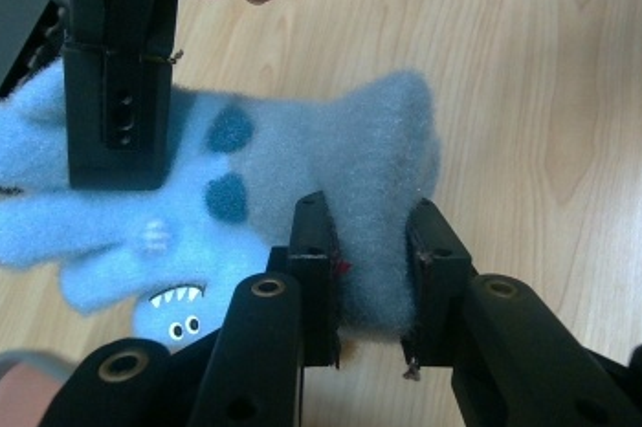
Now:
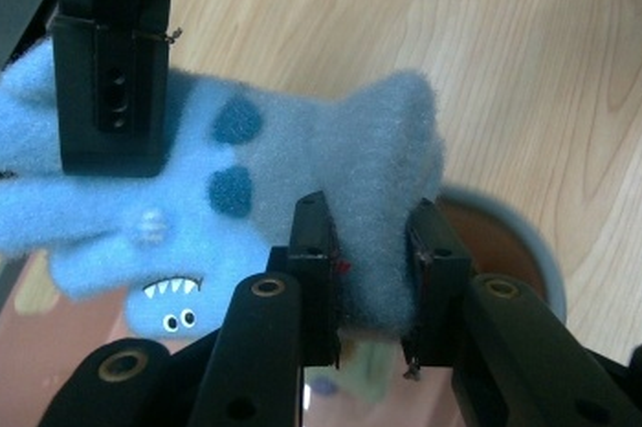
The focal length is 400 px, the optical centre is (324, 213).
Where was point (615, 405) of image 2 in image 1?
on the gripper
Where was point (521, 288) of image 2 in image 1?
on the gripper
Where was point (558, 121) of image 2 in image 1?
hidden
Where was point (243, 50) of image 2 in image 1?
hidden
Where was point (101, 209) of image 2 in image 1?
moved
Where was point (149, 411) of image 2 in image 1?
on the gripper
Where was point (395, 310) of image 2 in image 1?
moved
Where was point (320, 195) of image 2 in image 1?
moved
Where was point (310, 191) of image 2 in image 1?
moved
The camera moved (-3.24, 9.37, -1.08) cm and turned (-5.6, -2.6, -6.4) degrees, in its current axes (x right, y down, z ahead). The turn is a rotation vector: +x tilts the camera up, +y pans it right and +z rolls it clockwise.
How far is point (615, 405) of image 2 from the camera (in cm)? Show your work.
In image 1: it moves with the camera, so can't triangulate
Estimated depth: about 4.7 cm
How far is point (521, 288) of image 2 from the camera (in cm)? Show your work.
In image 1: it moves with the camera, so can't triangulate
Estimated depth: about 7.2 cm
